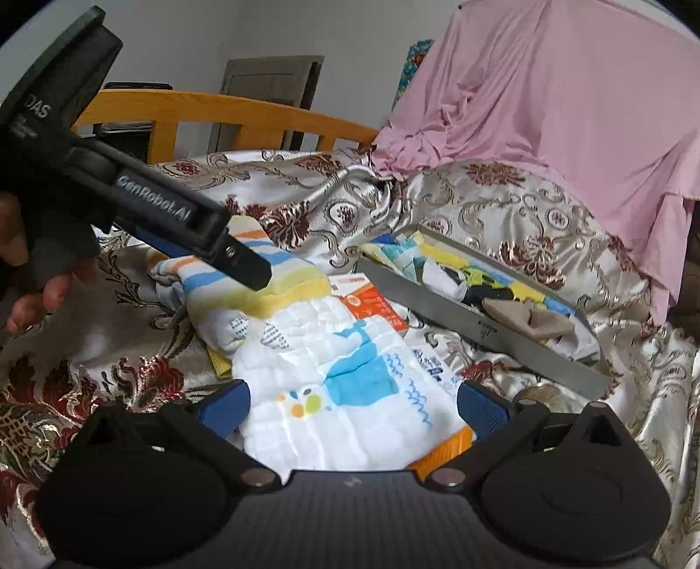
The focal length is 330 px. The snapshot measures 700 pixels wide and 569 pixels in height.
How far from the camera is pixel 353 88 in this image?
4.147ft

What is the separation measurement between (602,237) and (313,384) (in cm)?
69.0

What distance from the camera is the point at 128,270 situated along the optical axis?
232mm

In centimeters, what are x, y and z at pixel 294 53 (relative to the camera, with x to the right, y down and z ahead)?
(-32.9, -138.6, 137.4)

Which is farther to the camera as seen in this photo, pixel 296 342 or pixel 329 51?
pixel 329 51

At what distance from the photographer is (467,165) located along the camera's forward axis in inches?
29.48

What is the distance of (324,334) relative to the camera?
196mm

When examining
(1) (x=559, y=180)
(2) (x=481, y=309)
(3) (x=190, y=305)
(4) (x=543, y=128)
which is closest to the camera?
(3) (x=190, y=305)

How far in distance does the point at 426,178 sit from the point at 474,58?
72.5 cm

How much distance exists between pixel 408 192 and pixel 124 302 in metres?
0.577

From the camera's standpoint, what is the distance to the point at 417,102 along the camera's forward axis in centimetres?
104.2

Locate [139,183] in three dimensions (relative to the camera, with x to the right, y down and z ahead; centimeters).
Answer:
(-8.2, -4.6, 9.8)

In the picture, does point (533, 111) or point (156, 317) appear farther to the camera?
point (533, 111)

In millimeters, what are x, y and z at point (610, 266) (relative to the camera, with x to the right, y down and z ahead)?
(529, -80, 512)

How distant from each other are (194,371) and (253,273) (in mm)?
74

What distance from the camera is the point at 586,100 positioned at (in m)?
0.706

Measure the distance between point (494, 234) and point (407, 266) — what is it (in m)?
0.309

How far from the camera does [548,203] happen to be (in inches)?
24.30

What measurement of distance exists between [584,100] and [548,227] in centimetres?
64.5

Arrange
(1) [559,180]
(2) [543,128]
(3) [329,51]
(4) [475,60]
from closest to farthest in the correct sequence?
(1) [559,180]
(2) [543,128]
(4) [475,60]
(3) [329,51]

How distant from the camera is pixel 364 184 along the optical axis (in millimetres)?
573

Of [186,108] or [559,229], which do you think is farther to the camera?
[559,229]

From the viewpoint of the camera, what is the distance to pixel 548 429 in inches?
3.03
